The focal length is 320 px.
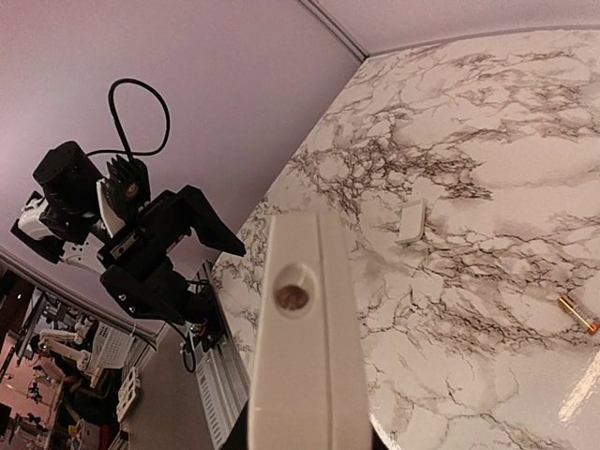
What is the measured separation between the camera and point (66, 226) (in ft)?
1.051

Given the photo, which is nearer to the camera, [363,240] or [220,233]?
[220,233]

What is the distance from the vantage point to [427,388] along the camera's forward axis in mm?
254

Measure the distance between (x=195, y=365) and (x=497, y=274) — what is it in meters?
0.566

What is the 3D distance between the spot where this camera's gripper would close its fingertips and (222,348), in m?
0.516

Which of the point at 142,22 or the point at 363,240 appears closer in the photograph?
the point at 363,240

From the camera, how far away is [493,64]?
1.297 feet

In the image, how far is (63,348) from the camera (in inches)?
43.54

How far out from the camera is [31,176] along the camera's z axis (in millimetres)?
616

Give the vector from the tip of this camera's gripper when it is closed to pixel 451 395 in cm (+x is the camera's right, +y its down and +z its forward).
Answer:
(13.7, 10.0, 13.9)

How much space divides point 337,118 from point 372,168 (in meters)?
0.250

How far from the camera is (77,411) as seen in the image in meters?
2.428

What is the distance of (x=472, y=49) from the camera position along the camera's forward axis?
0.454 meters

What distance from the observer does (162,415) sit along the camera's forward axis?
58.7 cm

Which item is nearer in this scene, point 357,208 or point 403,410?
point 403,410

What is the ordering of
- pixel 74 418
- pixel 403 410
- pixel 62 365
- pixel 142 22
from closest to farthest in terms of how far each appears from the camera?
pixel 403 410 < pixel 142 22 < pixel 74 418 < pixel 62 365

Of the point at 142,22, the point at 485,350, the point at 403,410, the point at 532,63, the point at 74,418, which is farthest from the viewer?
the point at 74,418

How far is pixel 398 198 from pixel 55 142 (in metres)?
0.763

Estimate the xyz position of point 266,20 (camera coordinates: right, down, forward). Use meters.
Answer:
(-0.068, -0.532, 0.734)

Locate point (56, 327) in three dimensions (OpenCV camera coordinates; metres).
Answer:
(-1.014, 0.450, 1.084)

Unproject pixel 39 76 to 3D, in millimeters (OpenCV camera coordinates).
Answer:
(-611, -354, 558)

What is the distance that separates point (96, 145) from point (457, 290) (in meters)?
0.782

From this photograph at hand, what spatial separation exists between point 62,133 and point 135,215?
1.873 ft

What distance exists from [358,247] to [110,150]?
0.615 m

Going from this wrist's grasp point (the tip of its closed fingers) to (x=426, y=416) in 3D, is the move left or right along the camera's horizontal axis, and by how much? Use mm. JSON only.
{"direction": "right", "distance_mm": 118}

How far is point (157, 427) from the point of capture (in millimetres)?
577

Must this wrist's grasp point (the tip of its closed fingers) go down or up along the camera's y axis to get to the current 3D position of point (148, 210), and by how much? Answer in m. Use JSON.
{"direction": "up", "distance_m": 0.063}
